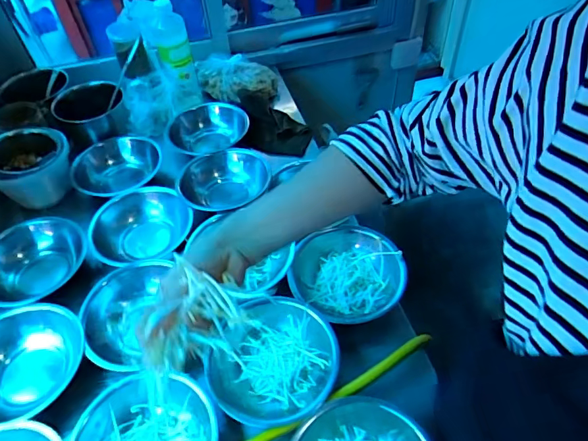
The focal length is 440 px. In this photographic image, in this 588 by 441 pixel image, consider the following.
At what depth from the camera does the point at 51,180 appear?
33.75 inches

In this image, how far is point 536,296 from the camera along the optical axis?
267 mm

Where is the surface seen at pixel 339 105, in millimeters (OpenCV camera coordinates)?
(147, -373, 1416)

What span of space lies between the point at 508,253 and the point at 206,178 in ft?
2.33

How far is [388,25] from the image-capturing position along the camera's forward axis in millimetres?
1247

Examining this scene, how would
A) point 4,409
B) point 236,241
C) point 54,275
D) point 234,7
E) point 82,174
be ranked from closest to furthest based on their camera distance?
point 236,241
point 4,409
point 54,275
point 82,174
point 234,7

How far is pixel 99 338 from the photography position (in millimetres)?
670

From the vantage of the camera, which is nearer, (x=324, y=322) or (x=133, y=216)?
(x=324, y=322)

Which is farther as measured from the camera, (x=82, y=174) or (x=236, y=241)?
(x=82, y=174)

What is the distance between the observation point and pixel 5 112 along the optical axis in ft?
3.03

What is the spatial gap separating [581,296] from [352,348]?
20.70 inches

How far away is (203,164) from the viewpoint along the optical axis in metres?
0.92

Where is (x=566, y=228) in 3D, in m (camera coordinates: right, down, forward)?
(0.152, 0.005, 0.244)

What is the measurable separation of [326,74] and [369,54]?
142 millimetres

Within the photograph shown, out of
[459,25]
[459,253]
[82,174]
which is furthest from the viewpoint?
[459,25]

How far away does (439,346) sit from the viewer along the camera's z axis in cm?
149.3

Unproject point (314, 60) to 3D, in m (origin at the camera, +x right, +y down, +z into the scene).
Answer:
(0.059, -0.465, 1.269)

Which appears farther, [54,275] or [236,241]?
[54,275]

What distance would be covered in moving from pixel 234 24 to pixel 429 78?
1.10 meters

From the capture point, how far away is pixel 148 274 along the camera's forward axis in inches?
29.05

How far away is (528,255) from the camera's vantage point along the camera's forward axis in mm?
272

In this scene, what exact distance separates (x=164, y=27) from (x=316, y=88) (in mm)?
510

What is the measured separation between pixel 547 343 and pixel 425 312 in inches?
52.61
